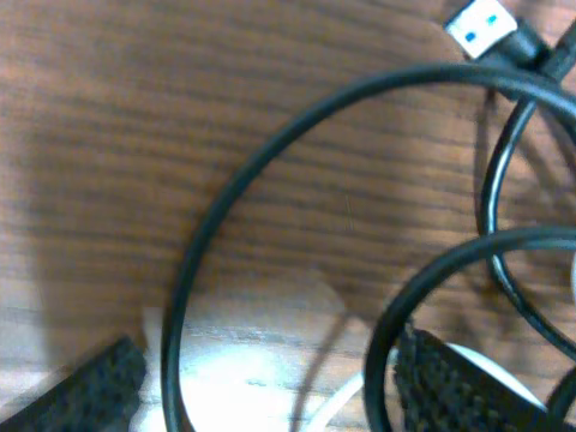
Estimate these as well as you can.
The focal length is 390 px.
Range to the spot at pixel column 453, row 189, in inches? 4.4 in or so.
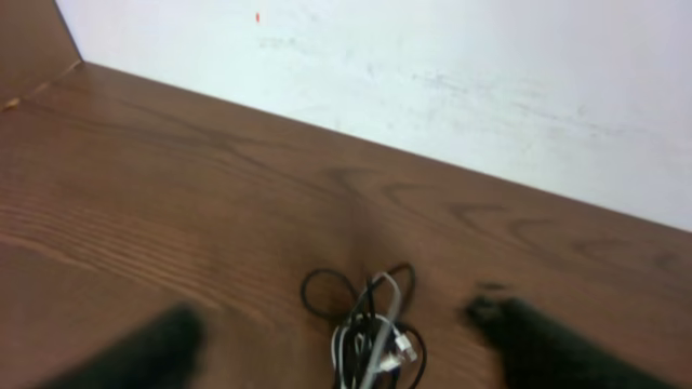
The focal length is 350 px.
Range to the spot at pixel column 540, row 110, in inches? 19.8 in or so.
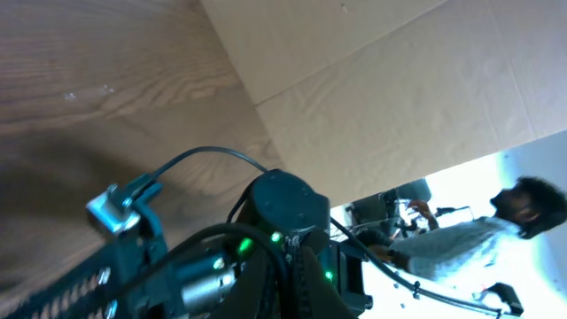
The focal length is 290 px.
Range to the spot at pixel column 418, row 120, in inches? 30.6 in or so.
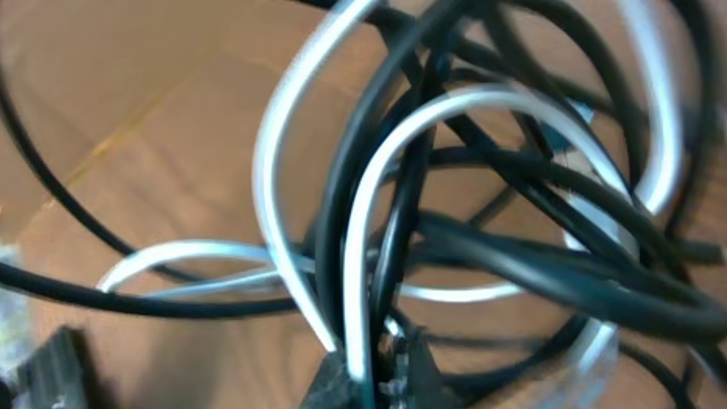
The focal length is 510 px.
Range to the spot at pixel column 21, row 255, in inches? 28.8 in or so.
